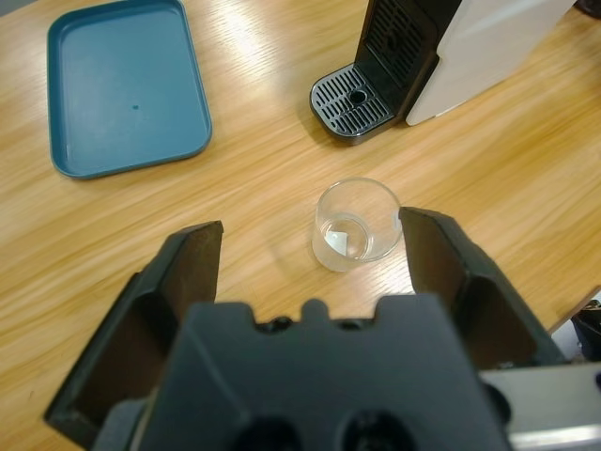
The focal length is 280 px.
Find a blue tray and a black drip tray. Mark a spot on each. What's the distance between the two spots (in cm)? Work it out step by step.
Blue tray: at (128, 108), depth ≈ 31.8 cm
Black drip tray: at (347, 105), depth ≈ 31.6 cm
Difference in the image plane ≈ 25.2 cm
Depth difference = 31.8 - 31.6 = 0.2 cm
Straight-line distance = √(difference in the image plane² + depth difference²) = √(25.2² + 0.2²) = 25.2 cm
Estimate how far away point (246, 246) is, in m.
0.29
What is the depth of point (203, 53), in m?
0.34
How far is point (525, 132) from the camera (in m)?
0.35
